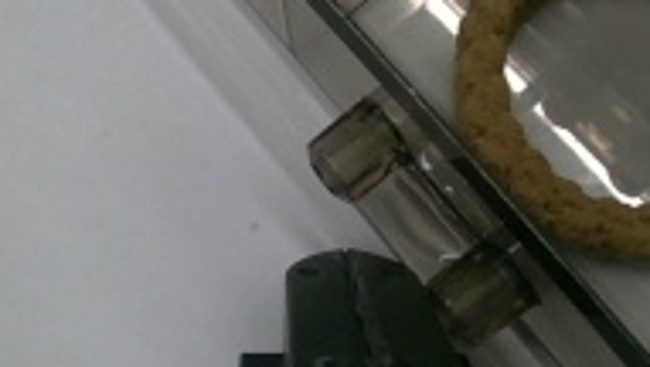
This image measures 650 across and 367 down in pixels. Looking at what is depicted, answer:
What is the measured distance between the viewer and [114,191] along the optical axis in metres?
0.12

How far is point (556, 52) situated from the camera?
125mm

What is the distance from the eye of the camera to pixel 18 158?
0.12 meters

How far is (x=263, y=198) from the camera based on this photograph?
118mm

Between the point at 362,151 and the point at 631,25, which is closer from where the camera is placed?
the point at 362,151

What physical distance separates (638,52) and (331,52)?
49mm

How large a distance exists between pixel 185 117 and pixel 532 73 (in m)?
0.06

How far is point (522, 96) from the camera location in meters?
0.12

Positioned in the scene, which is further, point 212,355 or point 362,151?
point 212,355

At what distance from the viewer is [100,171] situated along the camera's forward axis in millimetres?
119

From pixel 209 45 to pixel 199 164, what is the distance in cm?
2.1

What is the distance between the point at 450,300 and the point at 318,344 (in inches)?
0.72

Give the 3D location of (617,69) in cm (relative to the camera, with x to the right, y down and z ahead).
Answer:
(4.6, -1.8, 12.3)

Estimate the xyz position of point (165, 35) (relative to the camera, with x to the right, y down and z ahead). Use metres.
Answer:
(-0.027, -0.025, 0.126)

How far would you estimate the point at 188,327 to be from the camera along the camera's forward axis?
0.366 feet

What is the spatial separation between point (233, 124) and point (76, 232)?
31 mm

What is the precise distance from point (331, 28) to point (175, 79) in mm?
27

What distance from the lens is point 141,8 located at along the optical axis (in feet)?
0.42

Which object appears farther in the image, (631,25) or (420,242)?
(631,25)

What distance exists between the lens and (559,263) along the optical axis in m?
0.10

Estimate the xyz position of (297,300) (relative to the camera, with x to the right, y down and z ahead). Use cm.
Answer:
(-0.3, 1.4, 8.7)
